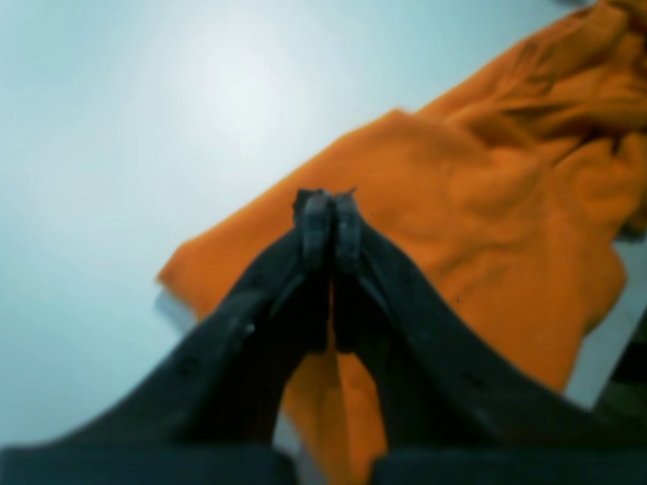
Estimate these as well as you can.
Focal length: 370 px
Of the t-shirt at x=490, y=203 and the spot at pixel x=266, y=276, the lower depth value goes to the spot at pixel x=266, y=276.
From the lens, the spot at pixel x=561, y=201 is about 214 millimetres away.
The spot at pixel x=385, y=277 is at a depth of 80 millimetres.
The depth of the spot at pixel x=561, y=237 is 205 millimetres.
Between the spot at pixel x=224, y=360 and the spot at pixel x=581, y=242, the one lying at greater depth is the spot at pixel x=581, y=242.
